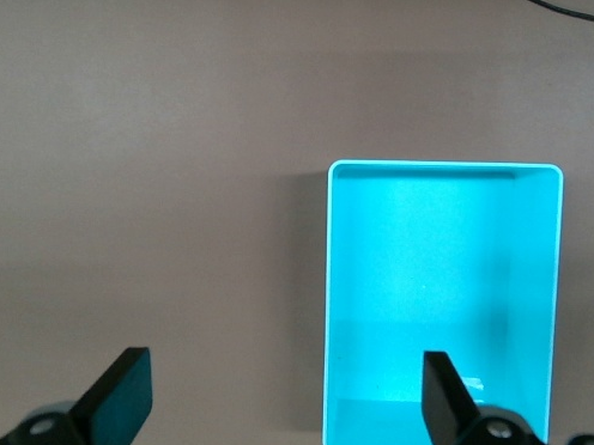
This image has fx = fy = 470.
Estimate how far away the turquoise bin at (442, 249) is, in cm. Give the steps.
Real size: about 26.4 cm
Edges: (327, 307), (554, 312)
Size in pixels = sqrt((554 - 327)^2 + (312 - 307)^2) = 227 px
Depth = focal length * real size / size in pixels = 470 * 26.4 / 227 = 54.7 cm
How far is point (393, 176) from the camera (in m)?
0.58
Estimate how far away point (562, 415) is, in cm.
58.9
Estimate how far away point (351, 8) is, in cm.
56.8
